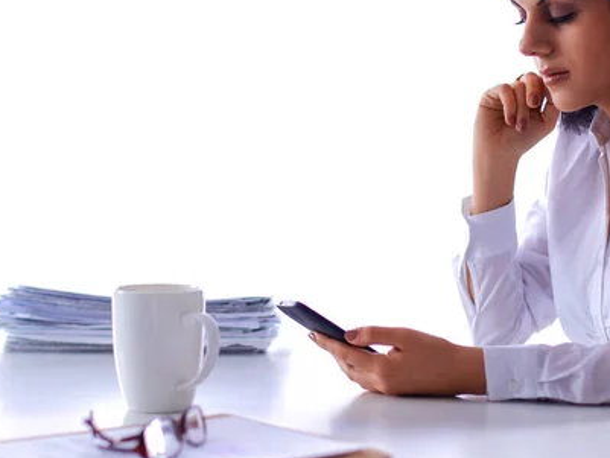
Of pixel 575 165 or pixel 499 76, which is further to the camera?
pixel 499 76

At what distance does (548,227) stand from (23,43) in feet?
5.99

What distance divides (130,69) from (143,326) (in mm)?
2199

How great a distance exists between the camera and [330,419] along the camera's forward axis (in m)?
1.21

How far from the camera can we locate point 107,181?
11.1 ft

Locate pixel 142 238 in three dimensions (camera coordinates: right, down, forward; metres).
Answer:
(-0.44, 0.02, 3.40)

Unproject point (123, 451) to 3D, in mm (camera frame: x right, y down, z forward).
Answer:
(-142, 175, 983)

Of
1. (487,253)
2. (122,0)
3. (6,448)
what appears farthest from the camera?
(122,0)

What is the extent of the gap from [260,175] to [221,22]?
426 millimetres

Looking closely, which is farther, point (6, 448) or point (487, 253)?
point (487, 253)

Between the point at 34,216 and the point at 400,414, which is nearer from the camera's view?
the point at 400,414

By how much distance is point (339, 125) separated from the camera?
11.2 ft

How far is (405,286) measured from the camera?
3.48m

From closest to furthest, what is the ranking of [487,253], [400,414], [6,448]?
[6,448], [400,414], [487,253]

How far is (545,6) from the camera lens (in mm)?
1790

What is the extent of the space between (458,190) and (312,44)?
0.57 meters

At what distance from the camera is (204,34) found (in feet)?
11.0

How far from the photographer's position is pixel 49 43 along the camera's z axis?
333 centimetres

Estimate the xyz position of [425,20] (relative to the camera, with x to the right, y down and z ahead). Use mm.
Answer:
(325, -564, 3385)

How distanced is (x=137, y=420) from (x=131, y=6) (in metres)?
2.28

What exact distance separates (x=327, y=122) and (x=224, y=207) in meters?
0.36

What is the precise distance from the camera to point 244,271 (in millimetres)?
3432

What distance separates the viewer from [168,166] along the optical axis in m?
3.38
